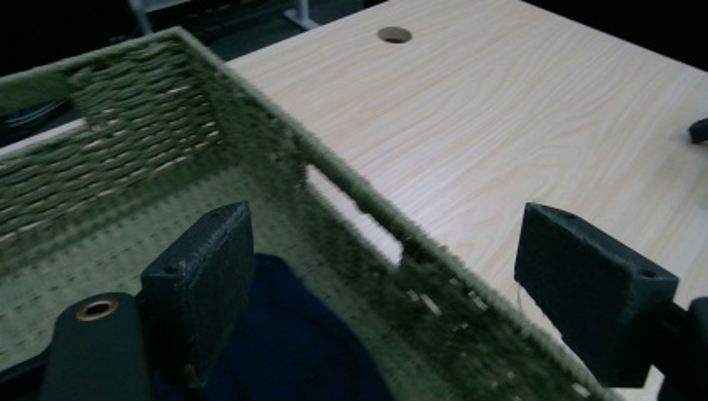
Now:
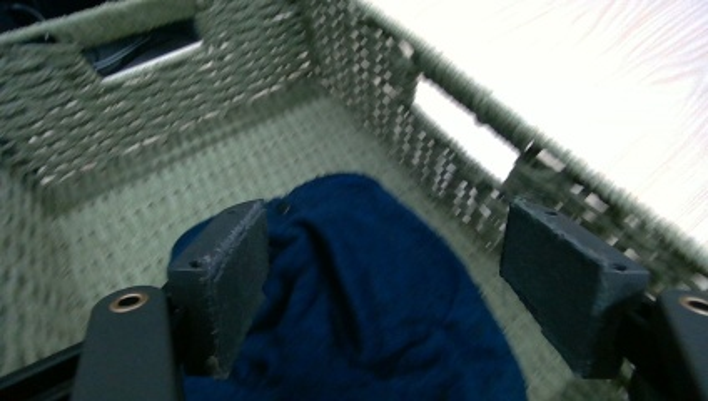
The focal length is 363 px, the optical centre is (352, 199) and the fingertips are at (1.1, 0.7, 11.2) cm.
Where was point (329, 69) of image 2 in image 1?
[234, 140]
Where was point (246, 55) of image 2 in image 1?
[140, 130]
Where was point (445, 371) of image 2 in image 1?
out of view
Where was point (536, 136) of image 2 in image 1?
[412, 230]
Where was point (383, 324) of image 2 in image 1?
out of view
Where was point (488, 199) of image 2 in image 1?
[387, 284]
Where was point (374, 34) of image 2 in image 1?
[260, 114]
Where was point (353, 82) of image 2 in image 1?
[255, 156]
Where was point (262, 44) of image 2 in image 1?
[159, 117]
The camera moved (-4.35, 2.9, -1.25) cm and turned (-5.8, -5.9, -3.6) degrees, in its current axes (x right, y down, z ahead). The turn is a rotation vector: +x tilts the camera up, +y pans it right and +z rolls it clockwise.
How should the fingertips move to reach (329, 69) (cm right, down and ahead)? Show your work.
Match in image 1: (234, 140)
Lens distortion: small
With the camera's turn undone = (234, 140) rotated by (5.8, 5.9, 3.6) degrees = (277, 98)
Disparity in x = 277 − 329 = -52 px
Pixels from centre = 277 − 352 = -75 px
Depth = (focal length × move right − pixels from centre × move ahead) ÷ disparity = (363 × (-4.35) − (-75) × (-1.25)) ÷ (-52) = (-1579.05 − 93.75) ÷ (-52) = -1672.8 ÷ (-52) = 32.2 cm
Right of the camera = (x − centre x) × depth ÷ focal length = (329 − 352) × 32.2 ÷ 363 = -2.0 cm
Down from the camera = (y − centre y) × depth ÷ focal length = (69 − 199) × 32.2 ÷ 363 = -11.5 cm
From the fingertips = (right, down, depth) − fingertips = (-2.0, -11.5, 32.2) − (1.1, 0.7, 11.2) = (-3.1, -12.2, 21.0) cm
Between the fingers? no
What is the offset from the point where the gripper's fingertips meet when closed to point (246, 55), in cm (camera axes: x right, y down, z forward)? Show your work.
Match in image 1: (140, 130)
Lens distortion: small
With the camera's turn undone = (140, 130) rotated by (5.8, 5.9, 3.6) degrees = (188, 84)
Disparity in x = 188 − 246 = -58 px
Pixels from centre = 188 − 352 = -164 px
Depth = (focal length × move right − pixels from centre × move ahead) ÷ disparity = (363 × (-4.35) − (-164) × (-1.25)) ÷ (-58) = (-1579.05 − 205) ÷ (-58) = -1784.05 ÷ (-58) = 30.8 cm
Right of the camera = (x − centre x) × depth ÷ focal length = (246 − 352) × 30.8 ÷ 363 = -9.0 cm
Down from the camera = (y − centre y) × depth ÷ focal length = (55 − 199) × 30.8 ÷ 363 = -12.2 cm
From the fingertips = (right, down, depth) − fingertips = (-9.0, -12.2, 30.8) − (1.1, 0.7, 11.2) = (-10.1, -12.9, 19.6) cm
Between the fingers? no
